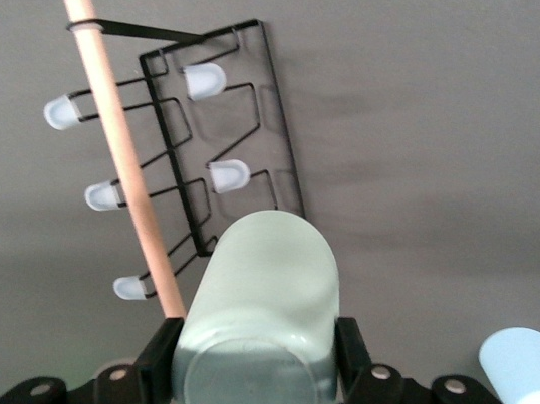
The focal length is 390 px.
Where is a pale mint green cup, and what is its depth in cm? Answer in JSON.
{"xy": [260, 328], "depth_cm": 11.7}
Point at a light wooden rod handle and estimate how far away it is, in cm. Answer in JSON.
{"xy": [124, 151], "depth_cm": 24.1}
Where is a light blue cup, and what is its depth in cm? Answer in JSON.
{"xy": [532, 384], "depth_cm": 35.2}
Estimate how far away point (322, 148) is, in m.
0.392
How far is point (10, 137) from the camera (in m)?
0.459
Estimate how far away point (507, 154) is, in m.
0.360
